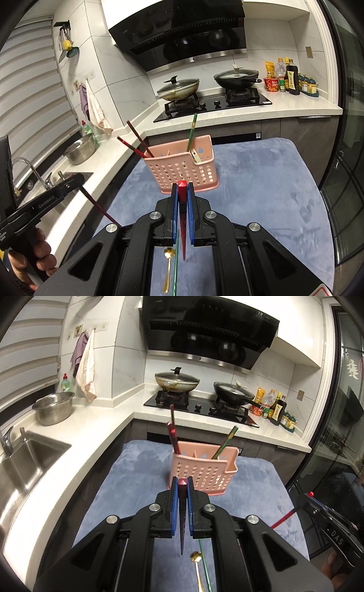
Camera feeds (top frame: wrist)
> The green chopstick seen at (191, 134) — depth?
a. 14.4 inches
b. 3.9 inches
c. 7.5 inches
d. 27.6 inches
a
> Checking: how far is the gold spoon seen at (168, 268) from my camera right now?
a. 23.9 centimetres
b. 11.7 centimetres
a
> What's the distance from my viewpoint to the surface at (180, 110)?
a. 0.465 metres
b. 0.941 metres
b
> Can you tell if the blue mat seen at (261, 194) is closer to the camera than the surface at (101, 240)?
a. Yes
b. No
b
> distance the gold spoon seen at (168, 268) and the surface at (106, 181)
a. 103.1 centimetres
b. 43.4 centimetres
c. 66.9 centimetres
b
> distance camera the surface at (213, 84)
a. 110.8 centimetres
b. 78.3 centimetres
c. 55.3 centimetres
a
